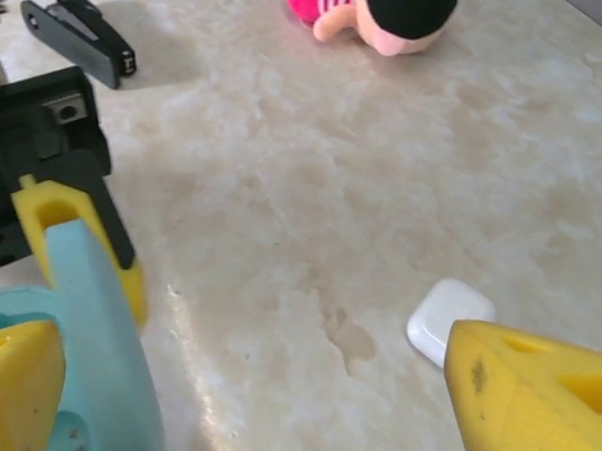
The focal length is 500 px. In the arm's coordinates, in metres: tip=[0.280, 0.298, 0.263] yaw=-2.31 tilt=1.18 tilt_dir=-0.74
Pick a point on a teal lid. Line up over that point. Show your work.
Teal lid: pixel (99, 357)
Going straight down, the gripper lands: below the picture
Error right in the picture ≈ -0.030 m
Error up in the picture ≈ 0.000 m
Picture right, in the arm's axes = (cos(yaw), sin(yaw)) = (cos(-2.31), sin(-2.31)) = (-0.674, -0.739)
Picture up, in the arm's axes = (-sin(yaw), cos(yaw)) = (0.739, -0.674)
Move = error right · picture right + error up · picture up = -0.030 · (-0.674, -0.739) + 0.000 · (0.739, -0.674) = (0.020, 0.022) m
Target = tip + move = (0.280, 0.298) + (0.020, 0.022) = (0.300, 0.320) m
Distance to move = √(0.020² + 0.022²) = 0.030 m
Already lined up (within 0.02 m)? 0.030 ≥ 0.02, so no
